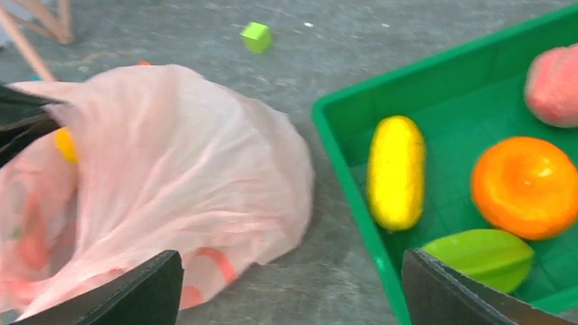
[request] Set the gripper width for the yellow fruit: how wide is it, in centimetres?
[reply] approximately 4.7 cm
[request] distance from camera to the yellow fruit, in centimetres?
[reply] approximately 35.6 cm
